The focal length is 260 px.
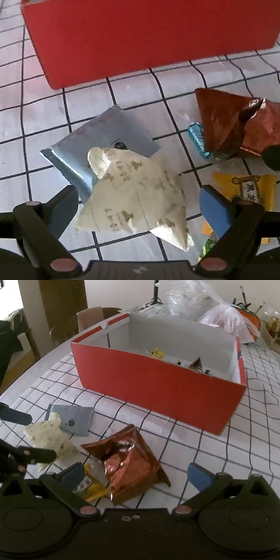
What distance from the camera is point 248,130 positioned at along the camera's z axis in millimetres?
191

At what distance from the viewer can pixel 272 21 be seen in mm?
239

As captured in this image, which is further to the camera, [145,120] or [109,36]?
[145,120]

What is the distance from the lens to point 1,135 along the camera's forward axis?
0.230 metres

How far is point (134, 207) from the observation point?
14.8 centimetres

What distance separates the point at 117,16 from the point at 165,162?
5.09 inches

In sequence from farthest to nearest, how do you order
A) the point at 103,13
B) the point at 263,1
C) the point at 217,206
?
the point at 263,1 → the point at 103,13 → the point at 217,206

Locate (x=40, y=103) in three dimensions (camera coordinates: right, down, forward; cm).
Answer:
(-10.2, -3.7, 24.7)

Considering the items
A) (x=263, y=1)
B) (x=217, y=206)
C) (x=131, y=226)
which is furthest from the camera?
(x=263, y=1)

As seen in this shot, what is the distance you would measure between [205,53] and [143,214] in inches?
7.78

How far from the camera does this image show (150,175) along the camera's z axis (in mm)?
157

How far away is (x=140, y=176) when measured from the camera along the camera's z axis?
0.511 ft

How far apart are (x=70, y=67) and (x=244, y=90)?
0.593 ft

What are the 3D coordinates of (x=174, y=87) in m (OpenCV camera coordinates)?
(0.035, -0.053, 0.255)

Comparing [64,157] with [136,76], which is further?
[136,76]

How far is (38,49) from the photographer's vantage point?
0.200 metres

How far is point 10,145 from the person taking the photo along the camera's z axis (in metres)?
0.225

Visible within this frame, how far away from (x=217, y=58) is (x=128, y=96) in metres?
0.116

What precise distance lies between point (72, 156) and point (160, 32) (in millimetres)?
134

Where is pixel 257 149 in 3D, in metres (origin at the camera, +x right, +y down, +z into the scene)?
(0.093, 0.008, 0.186)

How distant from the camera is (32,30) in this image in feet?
0.587

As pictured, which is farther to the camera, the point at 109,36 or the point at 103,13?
the point at 109,36

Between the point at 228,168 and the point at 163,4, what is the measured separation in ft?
0.493
